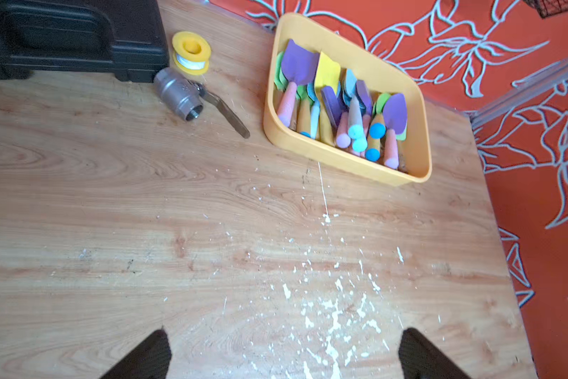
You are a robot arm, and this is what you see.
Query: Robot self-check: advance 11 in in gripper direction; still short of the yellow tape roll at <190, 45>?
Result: yep
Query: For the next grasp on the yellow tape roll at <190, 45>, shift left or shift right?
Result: left
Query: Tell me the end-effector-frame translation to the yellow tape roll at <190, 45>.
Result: left: 5.9 in / up: 5.2 in / forward: 15.6 in
